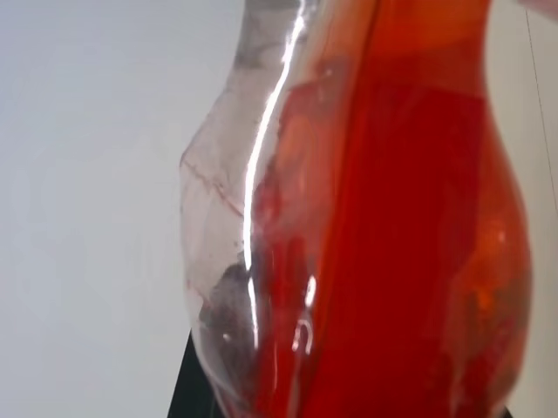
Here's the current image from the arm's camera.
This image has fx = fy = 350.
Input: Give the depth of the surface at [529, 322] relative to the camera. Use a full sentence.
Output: The range from the camera to the surface at [529, 322] is 18.8 cm.
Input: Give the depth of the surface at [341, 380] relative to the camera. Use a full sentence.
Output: Seen from the camera, the surface at [341, 380] lies at a depth of 6.8 cm.
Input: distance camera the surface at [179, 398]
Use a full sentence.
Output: The surface at [179, 398] lies at roughly 6.0 cm from the camera.
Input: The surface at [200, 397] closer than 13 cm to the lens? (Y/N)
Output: Y.
